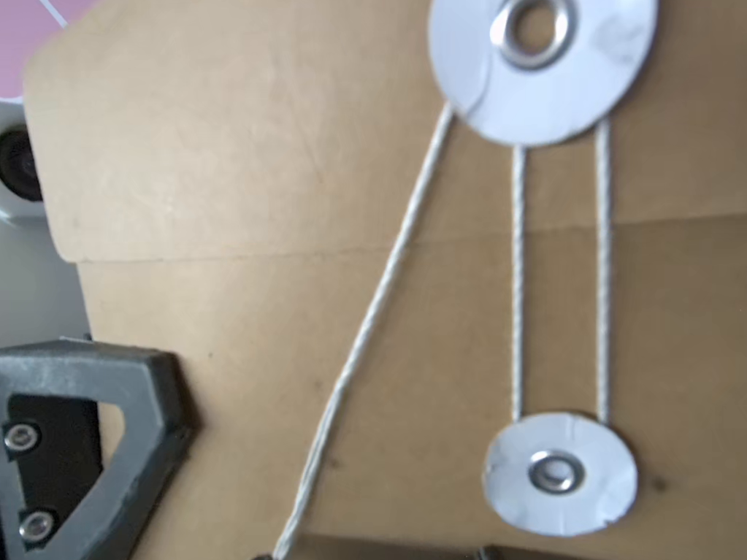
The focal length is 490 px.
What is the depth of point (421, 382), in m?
0.073
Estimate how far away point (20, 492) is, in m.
0.122
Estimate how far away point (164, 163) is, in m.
0.086
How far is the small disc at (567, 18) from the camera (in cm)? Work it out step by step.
Physical size ≈ 2.5 cm
Edges: (429, 18), (656, 18)
Apparent size = 656 - 429 = 227 px
Distance from the camera = focal length · physical size / apparent size = 490 · 2.5 / 227 = 5.4 cm
